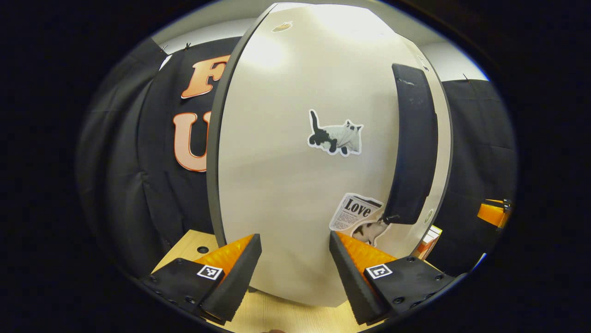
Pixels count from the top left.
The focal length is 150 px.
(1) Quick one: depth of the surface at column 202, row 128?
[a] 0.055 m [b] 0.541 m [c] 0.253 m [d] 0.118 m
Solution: [b]
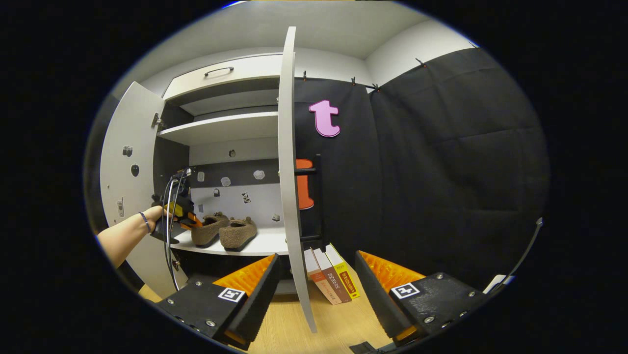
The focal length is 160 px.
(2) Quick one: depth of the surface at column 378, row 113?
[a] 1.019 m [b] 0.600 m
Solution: [a]
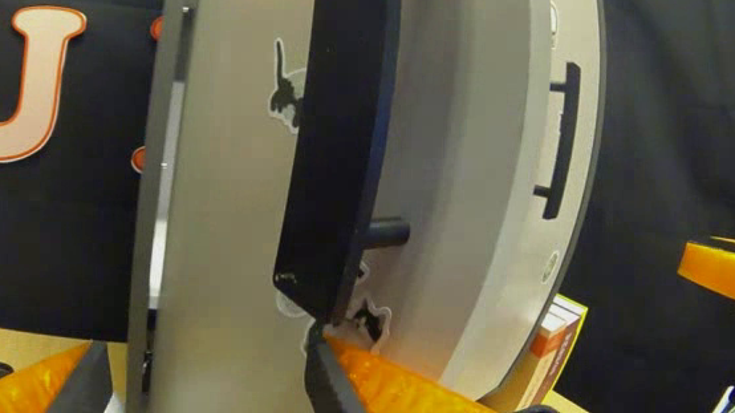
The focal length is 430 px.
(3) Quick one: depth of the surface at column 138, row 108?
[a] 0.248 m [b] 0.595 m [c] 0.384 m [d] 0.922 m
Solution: [b]
